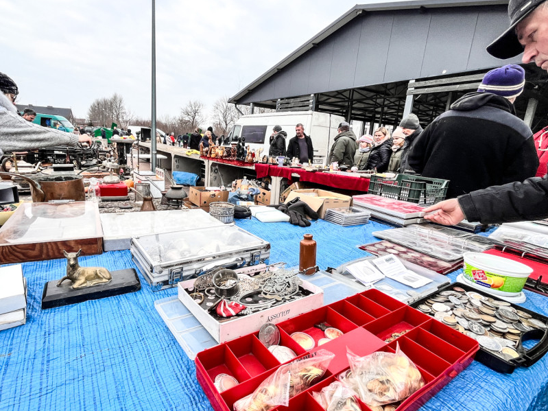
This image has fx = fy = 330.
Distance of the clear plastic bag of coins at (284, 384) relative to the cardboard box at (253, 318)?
16.3 cm
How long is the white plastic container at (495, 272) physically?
16.6 cm
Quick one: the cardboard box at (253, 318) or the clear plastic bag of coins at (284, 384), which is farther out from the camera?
the cardboard box
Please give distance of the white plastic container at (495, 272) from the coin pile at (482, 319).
15.9 cm
